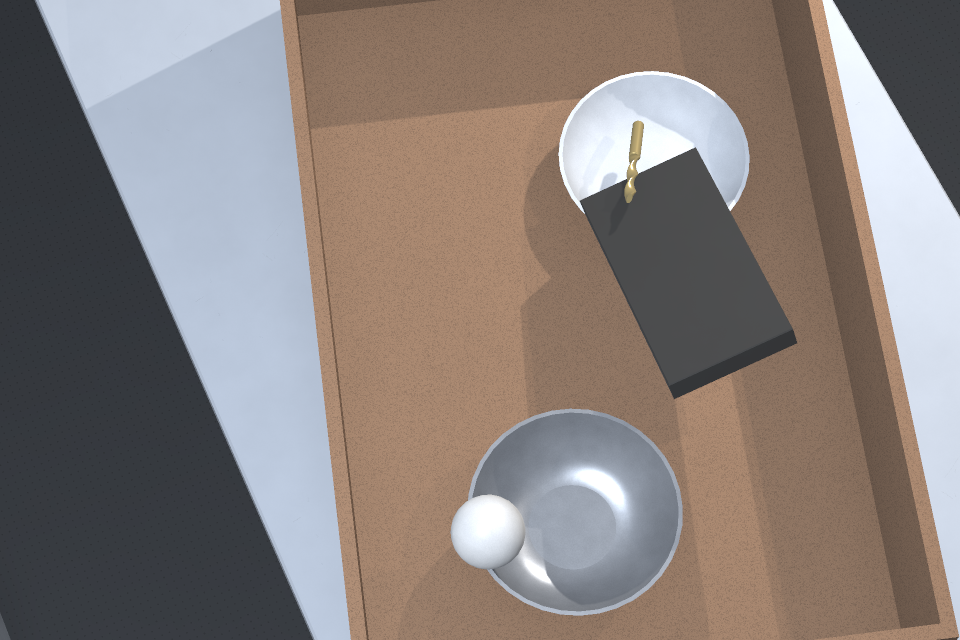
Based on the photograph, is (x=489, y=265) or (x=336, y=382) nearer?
(x=336, y=382)

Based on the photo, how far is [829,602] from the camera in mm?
1605

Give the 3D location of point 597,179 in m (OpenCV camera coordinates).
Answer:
(0.091, -0.109, 1.723)

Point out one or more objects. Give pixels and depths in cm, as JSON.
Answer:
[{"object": "box", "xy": [688, 274], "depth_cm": 160.7}]

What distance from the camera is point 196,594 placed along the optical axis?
2.456m

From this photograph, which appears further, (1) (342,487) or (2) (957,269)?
(2) (957,269)

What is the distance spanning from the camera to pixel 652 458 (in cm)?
160.4

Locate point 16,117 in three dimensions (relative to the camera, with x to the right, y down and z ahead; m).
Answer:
(-0.556, -0.243, 2.673)

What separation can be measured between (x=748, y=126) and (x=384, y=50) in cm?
29.4

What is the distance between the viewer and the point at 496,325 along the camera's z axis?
1683mm

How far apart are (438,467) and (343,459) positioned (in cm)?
13.7

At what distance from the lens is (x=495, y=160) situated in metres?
1.734

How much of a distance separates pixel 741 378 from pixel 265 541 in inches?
37.08

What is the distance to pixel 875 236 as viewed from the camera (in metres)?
1.716

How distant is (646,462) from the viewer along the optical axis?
5.283 feet

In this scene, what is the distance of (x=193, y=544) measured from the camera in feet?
8.127

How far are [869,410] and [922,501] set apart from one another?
12.0 cm
